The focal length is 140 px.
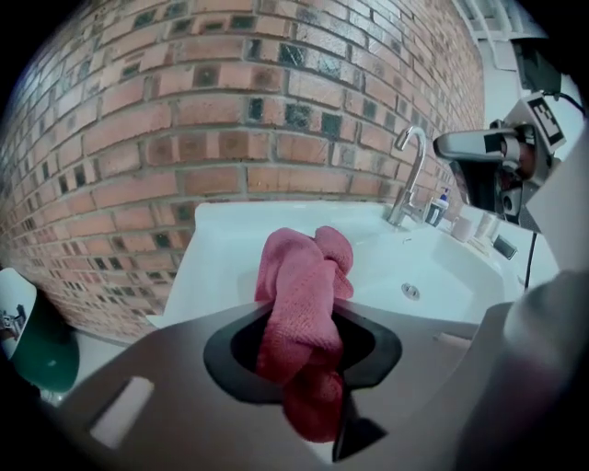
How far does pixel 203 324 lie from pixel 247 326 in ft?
0.083

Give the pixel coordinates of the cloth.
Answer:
[305,275]

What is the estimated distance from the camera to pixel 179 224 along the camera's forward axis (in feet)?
0.799

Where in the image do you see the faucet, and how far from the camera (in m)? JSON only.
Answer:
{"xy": [410, 178], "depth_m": 0.295}

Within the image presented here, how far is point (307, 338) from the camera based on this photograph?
6.6 cm

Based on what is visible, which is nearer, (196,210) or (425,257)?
(196,210)

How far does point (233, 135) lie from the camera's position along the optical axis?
0.200m

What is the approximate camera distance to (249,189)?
10.27 inches

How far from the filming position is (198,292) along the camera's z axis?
139mm

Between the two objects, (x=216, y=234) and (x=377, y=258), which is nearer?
(x=216, y=234)

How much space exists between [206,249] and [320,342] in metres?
0.215

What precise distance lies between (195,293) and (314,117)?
0.345 metres

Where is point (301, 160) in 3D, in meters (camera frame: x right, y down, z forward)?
(0.010, -0.148, 0.263)

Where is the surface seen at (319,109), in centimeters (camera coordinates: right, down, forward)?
(4.5, -24.2, 21.5)

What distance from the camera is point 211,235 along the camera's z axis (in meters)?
0.234

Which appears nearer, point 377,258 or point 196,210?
point 196,210

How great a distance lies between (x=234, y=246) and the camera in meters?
0.234

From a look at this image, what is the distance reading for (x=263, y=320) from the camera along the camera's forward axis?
80 mm

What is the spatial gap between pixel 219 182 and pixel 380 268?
1.344 ft
